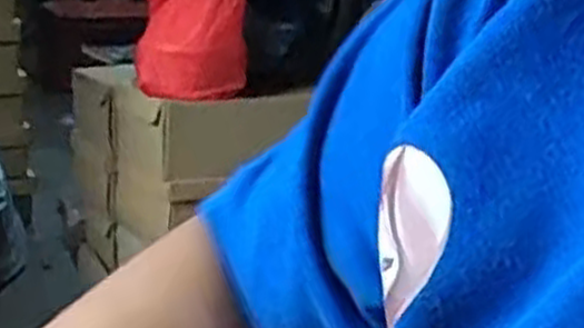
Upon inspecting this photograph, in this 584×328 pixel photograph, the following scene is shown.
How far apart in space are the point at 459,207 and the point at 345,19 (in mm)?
1125

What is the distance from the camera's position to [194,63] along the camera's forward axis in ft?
3.60

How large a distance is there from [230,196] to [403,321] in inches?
6.02

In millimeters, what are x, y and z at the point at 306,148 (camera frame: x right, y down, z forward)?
(5, -5, 288)

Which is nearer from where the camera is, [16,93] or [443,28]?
[443,28]

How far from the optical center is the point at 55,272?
5.797 ft

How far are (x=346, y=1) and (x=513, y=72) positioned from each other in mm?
1111

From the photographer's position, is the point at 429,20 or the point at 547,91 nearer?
the point at 547,91

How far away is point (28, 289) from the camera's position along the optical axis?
169.7 cm

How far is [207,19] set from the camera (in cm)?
109.4

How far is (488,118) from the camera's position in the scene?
0.20 metres

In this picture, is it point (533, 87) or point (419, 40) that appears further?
point (419, 40)

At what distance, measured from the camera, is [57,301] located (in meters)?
1.78

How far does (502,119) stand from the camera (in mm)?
199

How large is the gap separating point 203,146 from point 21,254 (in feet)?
2.38

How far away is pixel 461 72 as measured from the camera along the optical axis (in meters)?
0.21

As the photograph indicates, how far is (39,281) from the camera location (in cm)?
174.6

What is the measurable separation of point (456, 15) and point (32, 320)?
5.155 ft

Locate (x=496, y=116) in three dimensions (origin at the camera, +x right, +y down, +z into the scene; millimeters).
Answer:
(45, -11, 199)

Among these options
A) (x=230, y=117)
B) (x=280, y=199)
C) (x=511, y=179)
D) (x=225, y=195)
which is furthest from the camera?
(x=230, y=117)

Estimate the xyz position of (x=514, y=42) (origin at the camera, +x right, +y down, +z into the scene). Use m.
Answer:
(0.049, -0.027, 0.200)

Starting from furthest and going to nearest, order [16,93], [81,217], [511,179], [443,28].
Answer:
1. [16,93]
2. [81,217]
3. [443,28]
4. [511,179]

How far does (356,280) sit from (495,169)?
3.45 inches
